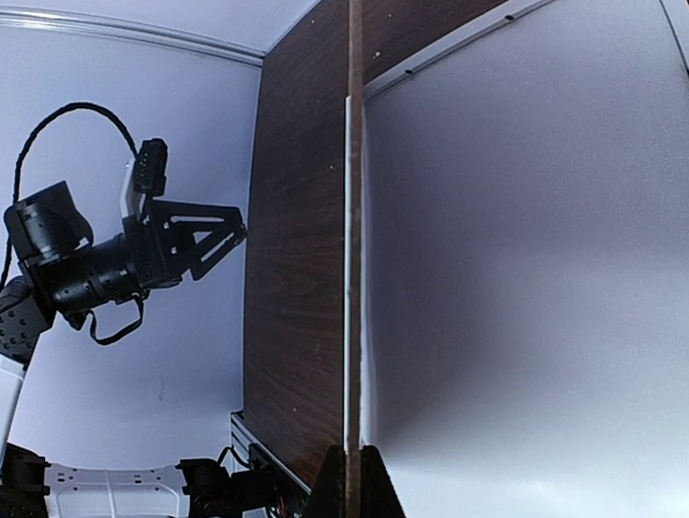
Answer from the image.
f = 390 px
Depth to the point at [271, 176], please.
(A) 60.2 cm
(B) 30.5 cm
(C) 15.4 cm
A
The point at [293, 449] vs the point at [417, 330]: is the first one nearer the camera?
(A) No
(B) Yes
A
which one is more distant the point at [554, 252] or the point at [313, 136]
(A) the point at [313, 136]
(B) the point at [554, 252]
A
Find the depth of the point at [638, 88].
(A) 8.7 cm
(B) 4.5 cm
(C) 17.1 cm
(D) 33.5 cm
C
